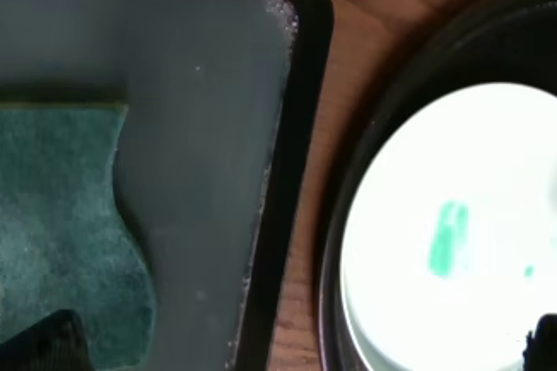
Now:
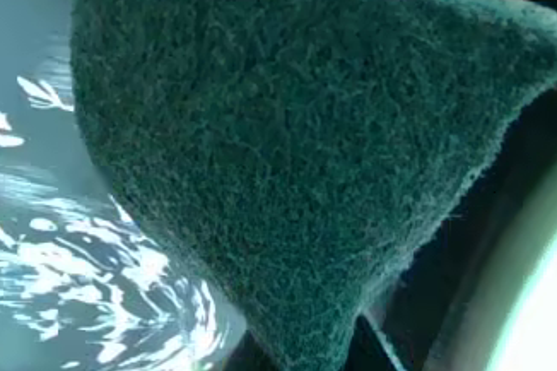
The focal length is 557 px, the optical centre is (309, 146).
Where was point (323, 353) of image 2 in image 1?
moved
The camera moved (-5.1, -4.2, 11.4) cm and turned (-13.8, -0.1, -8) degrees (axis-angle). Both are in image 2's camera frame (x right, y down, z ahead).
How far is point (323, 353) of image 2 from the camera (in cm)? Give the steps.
Same point in image 1: it moved, so can't triangulate
Depth by eye ~ 7.2 cm
